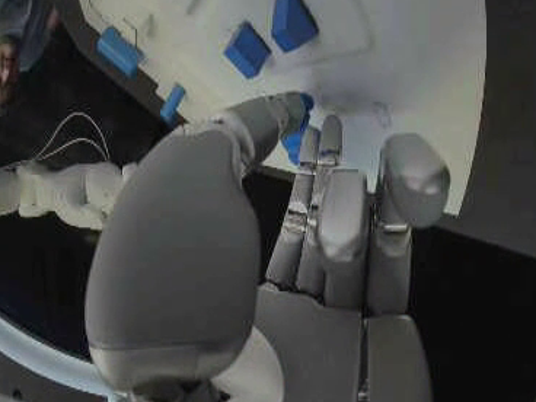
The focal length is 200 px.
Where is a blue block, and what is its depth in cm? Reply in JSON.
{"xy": [293, 25], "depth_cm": 7.3}
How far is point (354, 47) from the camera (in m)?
0.08
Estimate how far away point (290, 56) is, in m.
0.11
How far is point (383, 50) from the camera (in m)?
0.07
